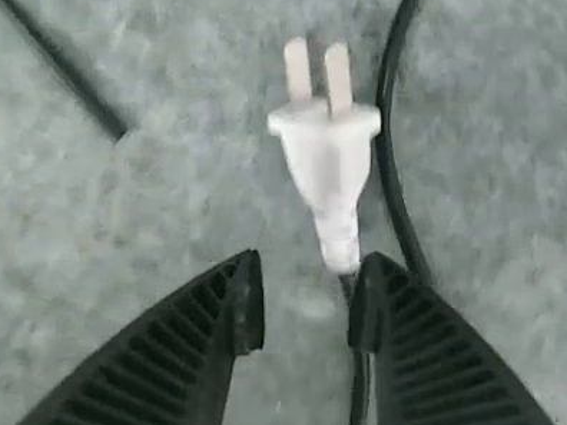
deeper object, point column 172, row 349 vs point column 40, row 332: point column 40, row 332
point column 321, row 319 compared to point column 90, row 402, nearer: point column 90, row 402
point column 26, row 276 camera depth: 16.6 cm
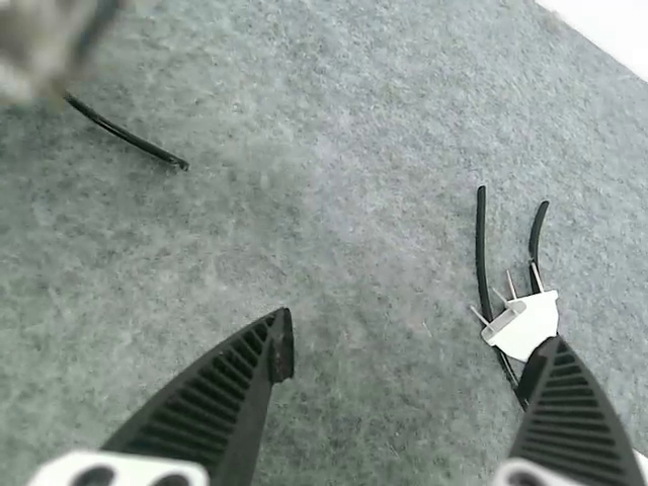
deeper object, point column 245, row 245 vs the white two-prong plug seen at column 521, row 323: the white two-prong plug seen at column 521, row 323
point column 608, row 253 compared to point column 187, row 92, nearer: point column 187, row 92
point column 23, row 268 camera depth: 14.8 cm
